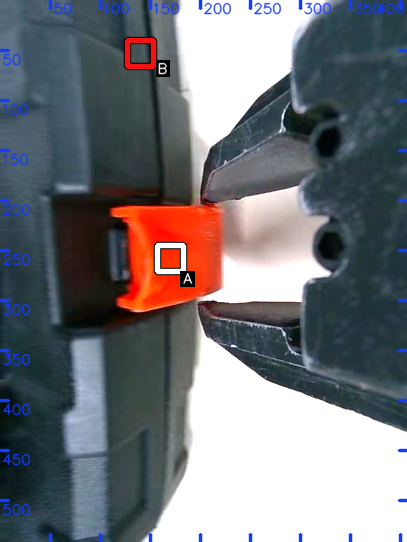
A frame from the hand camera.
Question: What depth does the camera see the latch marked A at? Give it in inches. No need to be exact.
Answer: 4

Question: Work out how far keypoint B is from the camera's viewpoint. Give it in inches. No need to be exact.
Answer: 3

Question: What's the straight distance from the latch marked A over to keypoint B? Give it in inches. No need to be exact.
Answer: 2

